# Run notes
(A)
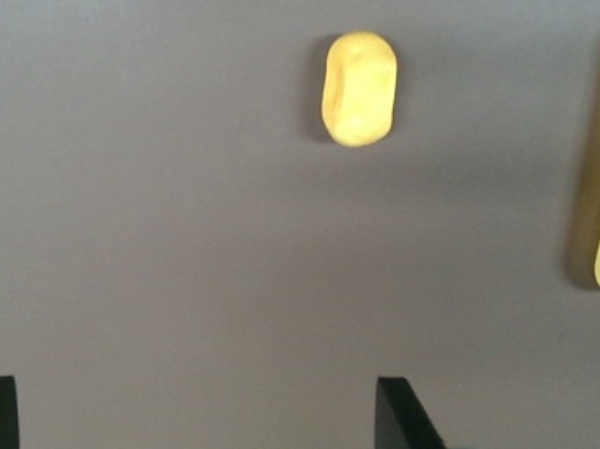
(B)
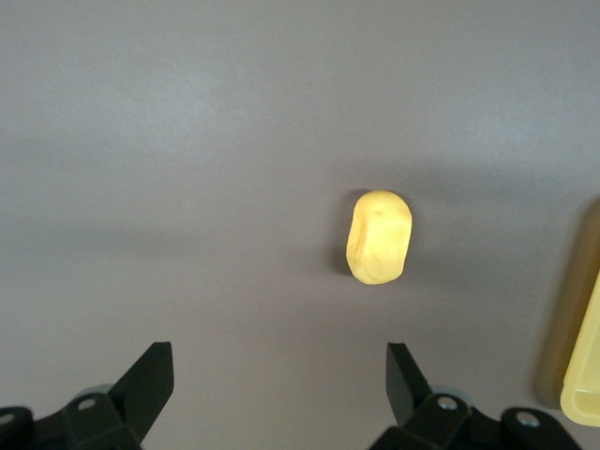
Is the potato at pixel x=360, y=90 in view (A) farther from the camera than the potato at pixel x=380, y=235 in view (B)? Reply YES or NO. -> YES.
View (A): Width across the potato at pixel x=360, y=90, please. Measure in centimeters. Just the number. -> 5.6
